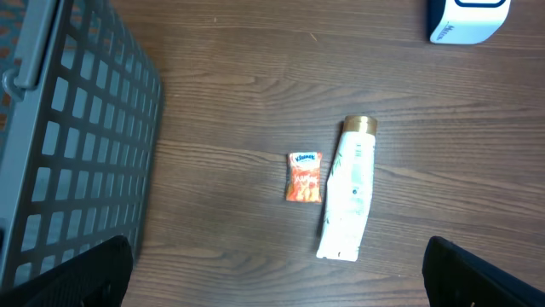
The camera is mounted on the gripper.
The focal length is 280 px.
In the left-right direction, how far is the gold cap from the fingers? [cm]
Right by 12.6 cm
Is the white tube sitting left or right of the fingertips?
Right
Robot self-check: advance 44 cm in gripper direction; still short of the white tube? Yes or no?
No
By how much should the gripper move forward to bring its tips level with the gold cap? [cm]
31.7 cm
